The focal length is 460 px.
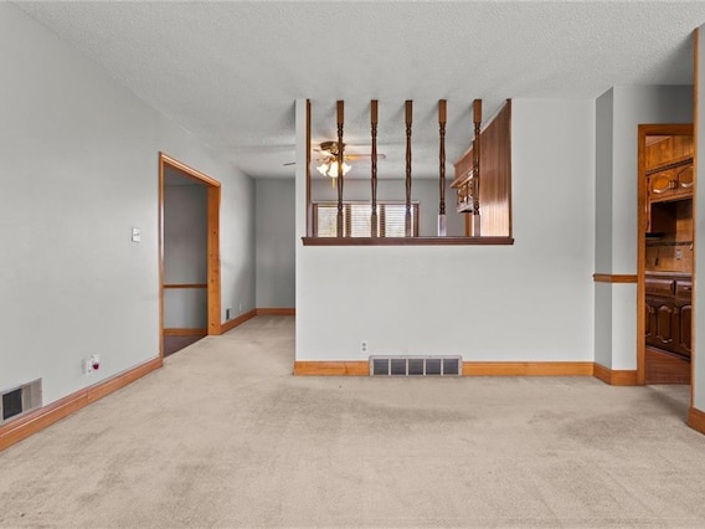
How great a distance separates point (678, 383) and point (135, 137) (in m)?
5.16

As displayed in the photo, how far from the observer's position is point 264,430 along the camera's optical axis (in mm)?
2806

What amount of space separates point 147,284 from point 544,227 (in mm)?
3721

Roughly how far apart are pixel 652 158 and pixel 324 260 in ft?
14.2

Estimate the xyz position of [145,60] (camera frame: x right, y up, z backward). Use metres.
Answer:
(-1.51, 1.49, -3.35)

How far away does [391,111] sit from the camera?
14.8 ft

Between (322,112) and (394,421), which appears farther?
(322,112)

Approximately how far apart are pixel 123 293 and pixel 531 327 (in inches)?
141

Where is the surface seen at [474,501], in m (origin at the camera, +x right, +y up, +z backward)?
(0.53, -1.02, -1.96)

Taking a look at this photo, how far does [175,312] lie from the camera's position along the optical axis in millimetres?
7215

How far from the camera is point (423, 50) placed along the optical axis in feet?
10.4

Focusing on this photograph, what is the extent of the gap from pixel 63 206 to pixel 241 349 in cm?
284

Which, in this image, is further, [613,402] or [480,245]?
[480,245]

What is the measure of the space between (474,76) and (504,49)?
490mm

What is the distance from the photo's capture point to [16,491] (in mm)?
2070

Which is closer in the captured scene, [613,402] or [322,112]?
[613,402]

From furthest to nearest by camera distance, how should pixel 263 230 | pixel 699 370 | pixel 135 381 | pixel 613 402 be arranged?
pixel 263 230, pixel 135 381, pixel 613 402, pixel 699 370

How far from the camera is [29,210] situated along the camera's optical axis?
2750 millimetres

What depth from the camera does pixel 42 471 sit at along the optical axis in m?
2.26

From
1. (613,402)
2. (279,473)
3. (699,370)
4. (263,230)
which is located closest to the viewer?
(279,473)

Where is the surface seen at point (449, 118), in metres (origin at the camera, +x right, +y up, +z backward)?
(1.02, 1.52, -4.74)

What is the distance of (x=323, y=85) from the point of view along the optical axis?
383 cm

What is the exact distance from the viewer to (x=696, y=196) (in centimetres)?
281
